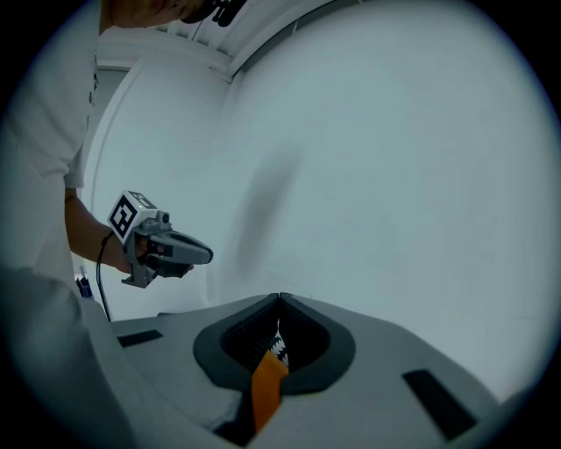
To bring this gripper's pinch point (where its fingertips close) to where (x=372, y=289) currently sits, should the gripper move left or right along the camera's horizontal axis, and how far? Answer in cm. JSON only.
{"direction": "right", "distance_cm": 24.7}

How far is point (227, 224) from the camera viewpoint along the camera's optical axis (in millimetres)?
844

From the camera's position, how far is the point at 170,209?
84.5 cm

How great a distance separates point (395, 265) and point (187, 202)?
1282 mm

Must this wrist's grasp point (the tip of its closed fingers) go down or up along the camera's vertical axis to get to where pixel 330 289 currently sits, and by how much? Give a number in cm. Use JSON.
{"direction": "down", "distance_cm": 14.1}

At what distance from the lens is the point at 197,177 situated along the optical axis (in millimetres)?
968

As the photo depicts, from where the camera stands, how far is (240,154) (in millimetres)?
781

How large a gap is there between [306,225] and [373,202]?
0.221 metres

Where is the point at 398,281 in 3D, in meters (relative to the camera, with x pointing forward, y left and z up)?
(0.249, -0.286, -0.132)

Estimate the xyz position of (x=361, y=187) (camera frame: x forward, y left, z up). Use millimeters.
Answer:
(323, -219, 110)

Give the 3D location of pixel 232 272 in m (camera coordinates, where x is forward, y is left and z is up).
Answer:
(0.793, 0.313, -0.288)

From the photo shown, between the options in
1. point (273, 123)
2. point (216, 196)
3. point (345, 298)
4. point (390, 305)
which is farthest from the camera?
point (216, 196)

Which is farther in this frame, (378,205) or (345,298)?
(345,298)

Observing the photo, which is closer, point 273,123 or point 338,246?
point 338,246

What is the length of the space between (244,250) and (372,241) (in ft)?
1.985

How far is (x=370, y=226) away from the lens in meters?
0.308

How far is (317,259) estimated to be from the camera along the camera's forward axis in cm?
41.2

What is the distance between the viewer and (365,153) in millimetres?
310

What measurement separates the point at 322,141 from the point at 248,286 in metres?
0.753

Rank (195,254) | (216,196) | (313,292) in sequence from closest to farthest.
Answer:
1. (195,254)
2. (313,292)
3. (216,196)

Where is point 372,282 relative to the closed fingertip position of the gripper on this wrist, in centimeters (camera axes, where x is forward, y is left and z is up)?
(18.8, -24.5, -9.3)

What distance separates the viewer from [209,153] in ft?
3.311

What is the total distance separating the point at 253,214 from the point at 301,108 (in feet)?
1.790

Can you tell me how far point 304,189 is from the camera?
45.4cm

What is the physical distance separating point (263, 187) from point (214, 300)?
103.6 cm

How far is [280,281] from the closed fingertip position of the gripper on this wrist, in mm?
450
